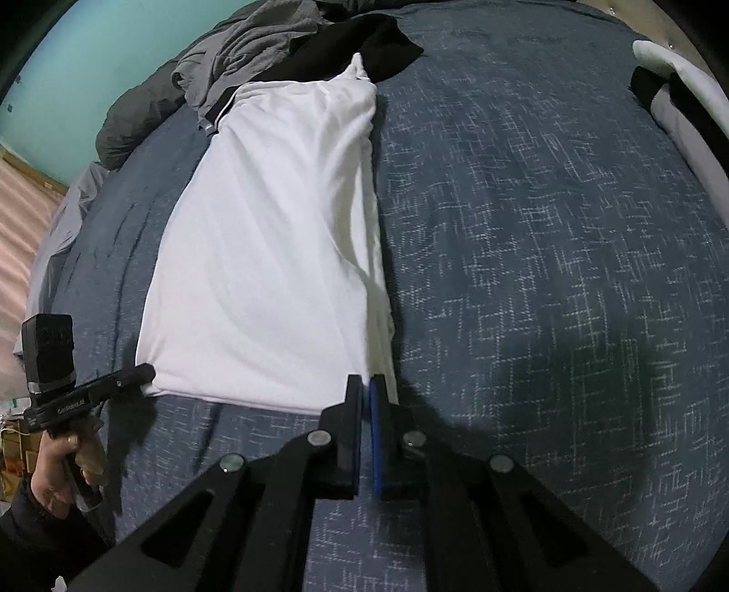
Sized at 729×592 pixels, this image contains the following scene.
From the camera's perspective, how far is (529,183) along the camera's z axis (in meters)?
0.130

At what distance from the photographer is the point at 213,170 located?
220 millimetres

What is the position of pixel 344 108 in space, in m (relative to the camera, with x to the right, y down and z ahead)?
(-0.018, -0.167, 0.184)

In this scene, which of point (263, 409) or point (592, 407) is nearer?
point (592, 407)

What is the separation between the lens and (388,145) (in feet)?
0.601

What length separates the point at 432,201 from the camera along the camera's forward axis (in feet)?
0.499

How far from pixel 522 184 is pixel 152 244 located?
0.378m

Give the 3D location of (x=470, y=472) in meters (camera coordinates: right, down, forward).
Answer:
(0.030, 0.046, 0.068)

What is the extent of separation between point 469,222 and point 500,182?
36 millimetres

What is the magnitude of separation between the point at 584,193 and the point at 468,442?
0.146 meters

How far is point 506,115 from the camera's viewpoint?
0.499ft

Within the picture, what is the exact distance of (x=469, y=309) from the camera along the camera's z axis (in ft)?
0.403

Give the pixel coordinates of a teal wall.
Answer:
(91, 55)

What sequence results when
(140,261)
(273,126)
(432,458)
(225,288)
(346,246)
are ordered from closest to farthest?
(432,458), (346,246), (225,288), (273,126), (140,261)

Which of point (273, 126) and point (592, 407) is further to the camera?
point (273, 126)

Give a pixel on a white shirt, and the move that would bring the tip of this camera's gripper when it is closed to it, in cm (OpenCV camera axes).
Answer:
[273,255], offset (-5.7, -7.2, 3.1)

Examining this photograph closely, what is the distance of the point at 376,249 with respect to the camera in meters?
0.148

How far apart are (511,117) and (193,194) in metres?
0.289

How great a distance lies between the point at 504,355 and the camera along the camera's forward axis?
0.108 m
